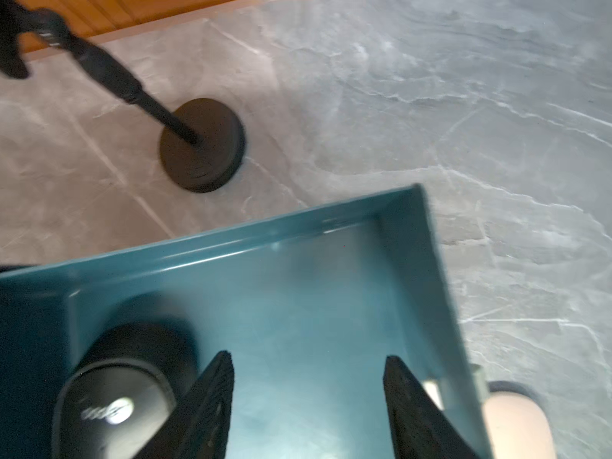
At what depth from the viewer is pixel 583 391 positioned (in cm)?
23.1

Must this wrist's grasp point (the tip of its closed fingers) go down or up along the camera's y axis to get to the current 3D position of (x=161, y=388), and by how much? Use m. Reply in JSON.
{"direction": "down", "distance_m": 0.025}

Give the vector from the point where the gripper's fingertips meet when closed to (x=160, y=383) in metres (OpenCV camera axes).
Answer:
(-0.077, 0.023, 0.037)

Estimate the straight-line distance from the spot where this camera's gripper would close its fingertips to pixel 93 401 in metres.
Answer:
0.11

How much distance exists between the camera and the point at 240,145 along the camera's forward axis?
325mm

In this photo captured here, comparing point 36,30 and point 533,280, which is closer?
point 36,30

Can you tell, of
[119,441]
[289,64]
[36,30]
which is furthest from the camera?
[289,64]

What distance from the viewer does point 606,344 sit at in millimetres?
231

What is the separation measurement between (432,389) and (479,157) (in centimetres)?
23.3

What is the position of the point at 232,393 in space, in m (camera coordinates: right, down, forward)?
(-0.023, 0.048, 0.082)

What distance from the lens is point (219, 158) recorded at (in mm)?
324

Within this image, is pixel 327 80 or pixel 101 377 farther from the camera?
pixel 327 80

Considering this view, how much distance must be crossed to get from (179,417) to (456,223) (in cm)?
28.5

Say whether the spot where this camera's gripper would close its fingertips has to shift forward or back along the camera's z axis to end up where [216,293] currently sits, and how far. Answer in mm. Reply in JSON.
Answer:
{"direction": "forward", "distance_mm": 80}

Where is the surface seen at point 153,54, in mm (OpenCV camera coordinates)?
(-222, -240, 384)

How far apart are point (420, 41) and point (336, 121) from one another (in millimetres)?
135

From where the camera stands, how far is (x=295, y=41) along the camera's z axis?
0.34 meters

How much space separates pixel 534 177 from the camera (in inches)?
10.20

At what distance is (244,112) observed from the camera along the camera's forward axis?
34.1 cm

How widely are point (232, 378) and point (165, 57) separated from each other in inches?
17.44

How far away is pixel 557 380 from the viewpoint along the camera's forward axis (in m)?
0.24

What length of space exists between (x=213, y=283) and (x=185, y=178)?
0.20 meters

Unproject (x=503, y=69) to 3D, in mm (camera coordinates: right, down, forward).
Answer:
(225, -169, 279)

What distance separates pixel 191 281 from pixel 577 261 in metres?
0.35

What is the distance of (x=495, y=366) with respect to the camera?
24.8cm

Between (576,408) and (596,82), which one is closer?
(576,408)

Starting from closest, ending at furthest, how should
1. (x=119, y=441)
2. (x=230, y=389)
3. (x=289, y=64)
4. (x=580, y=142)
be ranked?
1. (x=230, y=389)
2. (x=119, y=441)
3. (x=580, y=142)
4. (x=289, y=64)
